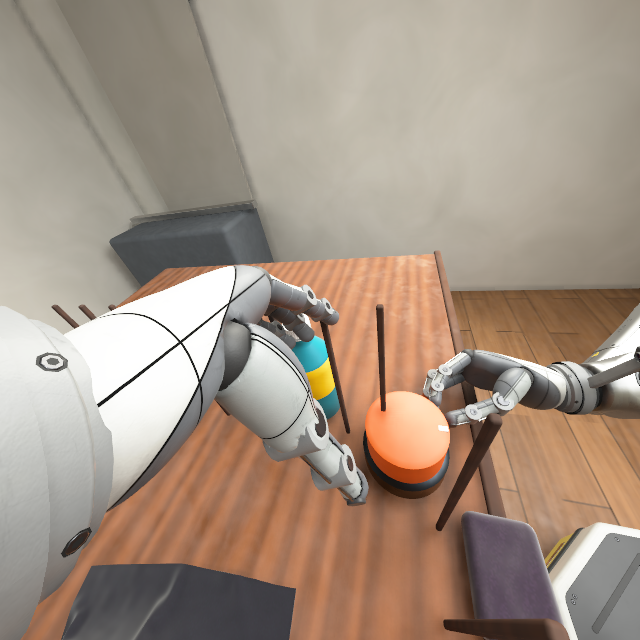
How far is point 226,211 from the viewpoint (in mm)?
1583

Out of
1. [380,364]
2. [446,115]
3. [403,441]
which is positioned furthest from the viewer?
[446,115]

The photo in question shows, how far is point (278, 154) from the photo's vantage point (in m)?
1.502

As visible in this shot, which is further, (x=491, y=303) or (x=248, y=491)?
(x=491, y=303)

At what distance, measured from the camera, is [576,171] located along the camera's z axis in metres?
1.248

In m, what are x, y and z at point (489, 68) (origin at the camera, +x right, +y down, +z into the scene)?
(0.736, -1.092, 1.093)

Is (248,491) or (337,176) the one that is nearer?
(248,491)

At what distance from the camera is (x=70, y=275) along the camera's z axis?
156.0 cm

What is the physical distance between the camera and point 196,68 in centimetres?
129.2

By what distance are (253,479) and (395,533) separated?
0.189m

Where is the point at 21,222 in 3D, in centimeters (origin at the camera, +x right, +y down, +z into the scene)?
(-160.6, -52.4, 135.3)

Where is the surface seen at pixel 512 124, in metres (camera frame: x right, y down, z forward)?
(0.911, -0.925, 1.190)

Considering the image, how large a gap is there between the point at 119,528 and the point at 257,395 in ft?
1.397

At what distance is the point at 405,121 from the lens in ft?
4.171

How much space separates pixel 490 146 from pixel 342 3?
91.5cm

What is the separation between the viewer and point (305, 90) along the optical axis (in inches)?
50.44

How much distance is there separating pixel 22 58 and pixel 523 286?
3.199m

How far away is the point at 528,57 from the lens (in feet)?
3.441

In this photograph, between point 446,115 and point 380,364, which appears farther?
point 446,115

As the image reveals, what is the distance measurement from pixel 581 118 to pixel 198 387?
1.850 metres

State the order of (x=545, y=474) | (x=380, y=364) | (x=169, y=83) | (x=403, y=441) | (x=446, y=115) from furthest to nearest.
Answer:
(x=169, y=83), (x=446, y=115), (x=545, y=474), (x=403, y=441), (x=380, y=364)

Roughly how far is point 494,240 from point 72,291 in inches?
103.66

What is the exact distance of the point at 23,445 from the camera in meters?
0.034
